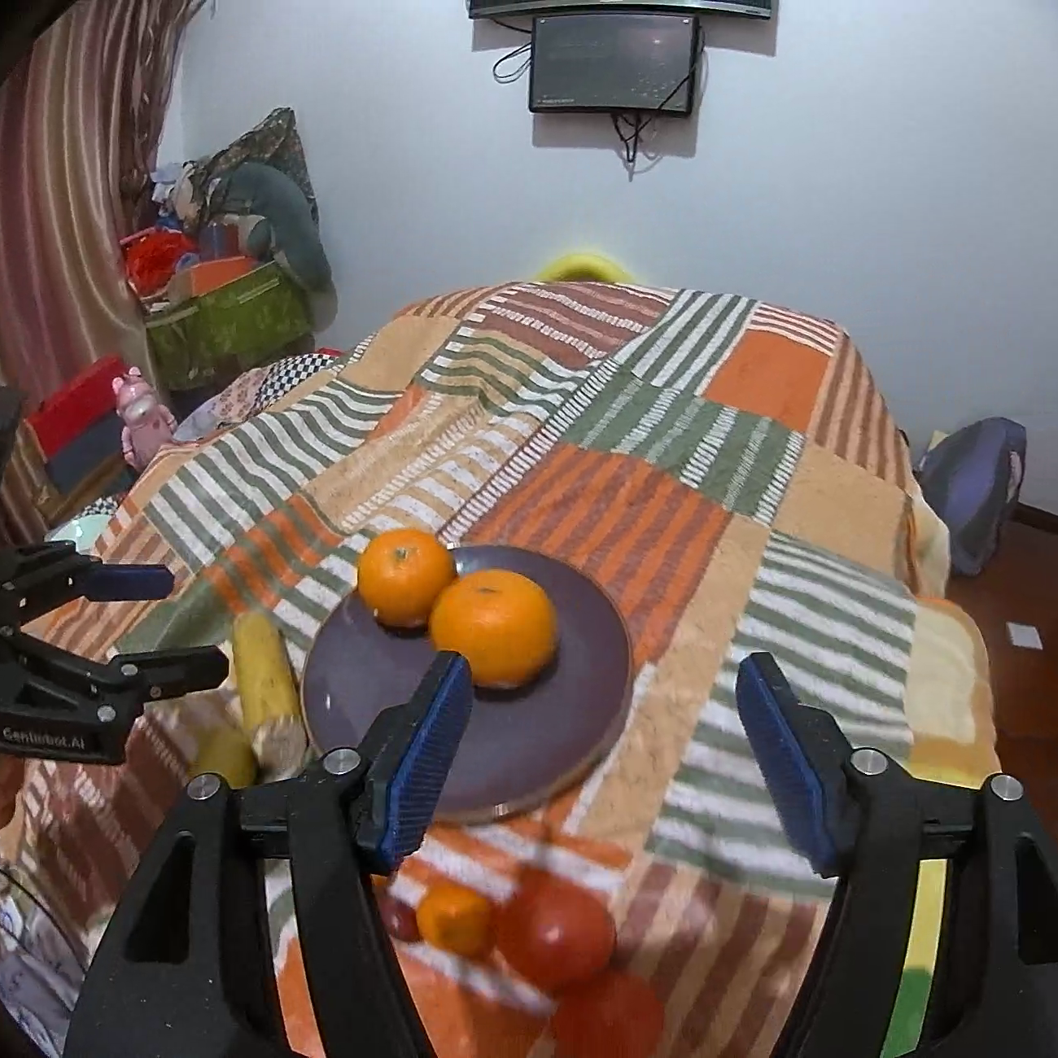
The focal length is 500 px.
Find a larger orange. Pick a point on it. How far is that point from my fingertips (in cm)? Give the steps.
Where the fingertips would meet: pixel (606, 678), depth ≈ 12.9 cm
Larger orange: pixel (496, 615), depth ≈ 24.8 cm
Ahead = object depth - fingertip depth = 24.8 - 12.9 = 11.9 cm
Right of the fingertips ≈ -5.4 cm
Down from the fingertips ≈ 0.2 cm
Distance = sqrt(ahead^2 + right^2 + down^2) = sqrt(11.9^2 + (-5.4)^2 + 0.2^2) = 13.1 cm
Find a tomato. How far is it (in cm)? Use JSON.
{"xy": [555, 931], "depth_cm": 14.6}
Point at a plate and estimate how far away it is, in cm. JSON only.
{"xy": [532, 740], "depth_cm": 24.2}
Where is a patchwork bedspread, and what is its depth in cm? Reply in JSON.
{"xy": [708, 453], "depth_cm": 42.7}
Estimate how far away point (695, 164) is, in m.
0.957
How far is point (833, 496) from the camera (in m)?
0.421
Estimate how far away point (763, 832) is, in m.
0.212
